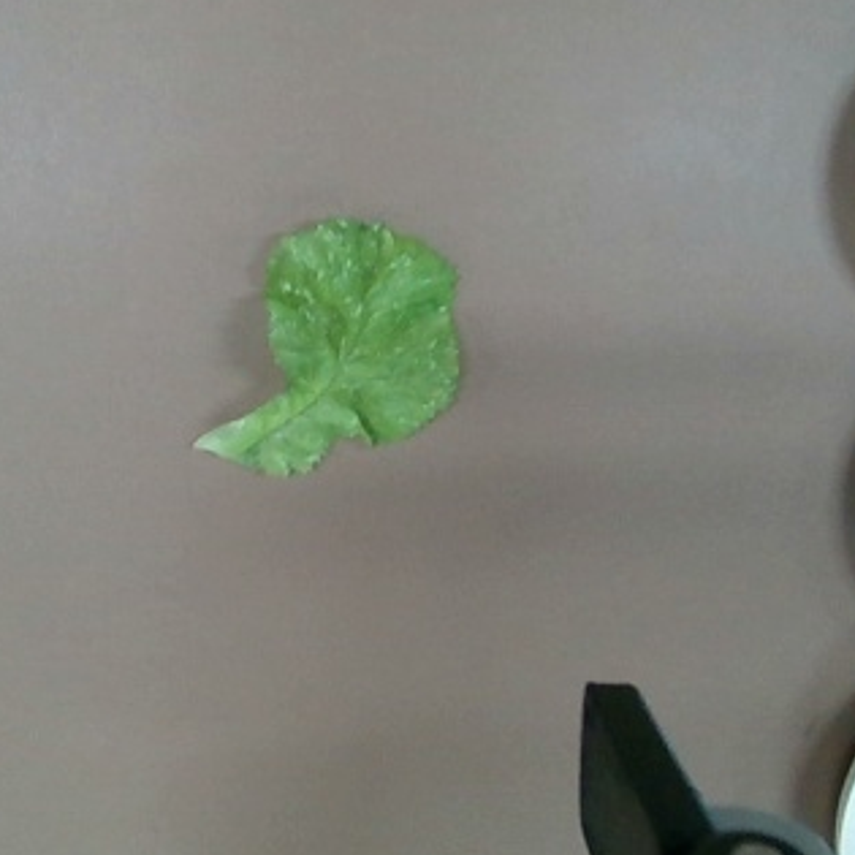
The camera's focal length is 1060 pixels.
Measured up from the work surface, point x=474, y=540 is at 0.0 inches.
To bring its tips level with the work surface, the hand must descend 17.1 inches.
